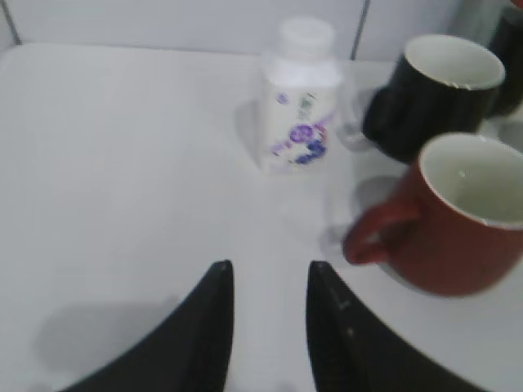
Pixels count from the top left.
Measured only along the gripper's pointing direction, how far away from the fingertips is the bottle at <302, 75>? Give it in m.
0.19 meters
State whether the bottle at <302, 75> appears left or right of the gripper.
right
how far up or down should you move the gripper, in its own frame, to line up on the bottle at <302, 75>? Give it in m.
up by 0.04 meters
